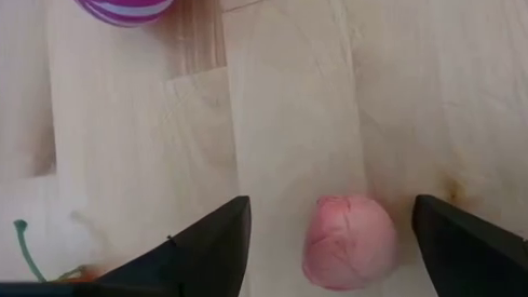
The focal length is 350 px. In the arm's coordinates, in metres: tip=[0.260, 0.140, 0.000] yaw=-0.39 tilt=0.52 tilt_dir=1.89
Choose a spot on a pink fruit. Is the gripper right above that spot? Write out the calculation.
Pink fruit: at (350, 242)
Where the gripper would land: (330, 208)
Error right in the picture: about 0.009 m
Error up in the picture: about -0.006 m
Picture right, in the arm's axes = (cos(yaw), sin(yaw)) = (cos(-0.39), sin(-0.39)) = (0.925, -0.380)
Picture up, in the arm's axes = (-sin(yaw), cos(yaw)) = (0.380, 0.925)
Move = error right * picture right + error up * picture up = 0.009 * (0.925, -0.380) + (-0.006) * (0.380, 0.925) = (0.006, -0.009) m
Goal = tip + move = (0.260, 0.140) + (0.006, -0.009) = (0.266, 0.131) m
Length of the move = sqrt(0.006^2 + (-0.009)^2) = 0.011 m
Lined up (within 0.02 m)? 0.011 < 0.02, so yes
